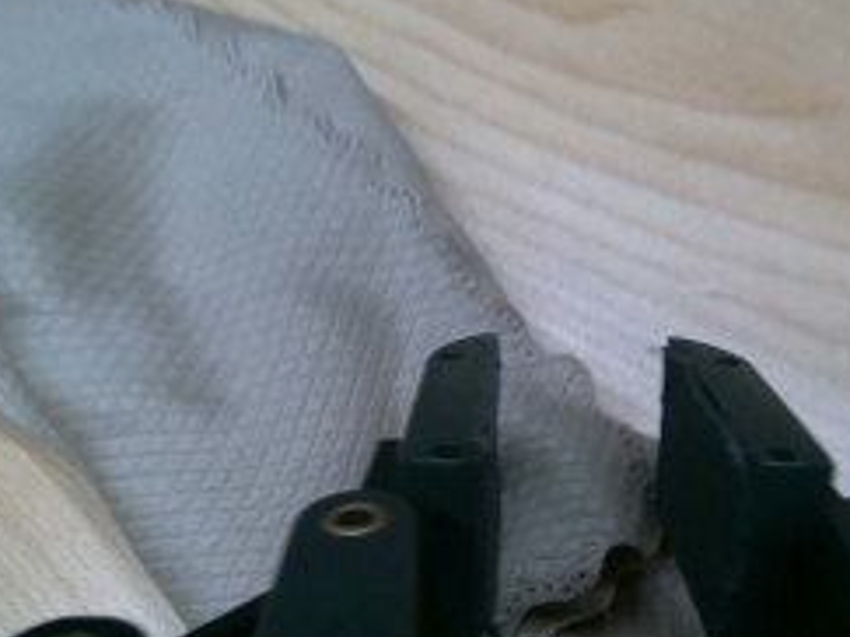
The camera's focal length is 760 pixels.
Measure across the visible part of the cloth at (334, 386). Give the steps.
Real size ≈ 6.8 cm
Edges: (135, 543), (482, 271)
Size in the image = √((482 − 135)² + (543 − 271)²) = 441 px
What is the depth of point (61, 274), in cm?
12.9
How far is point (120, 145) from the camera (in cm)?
14.8
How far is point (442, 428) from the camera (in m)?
0.079
